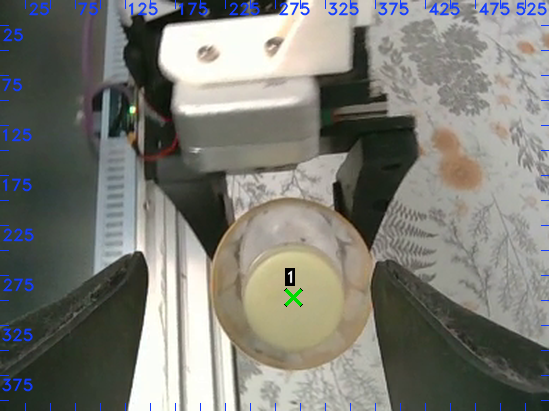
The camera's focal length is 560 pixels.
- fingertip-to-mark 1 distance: 0.7in
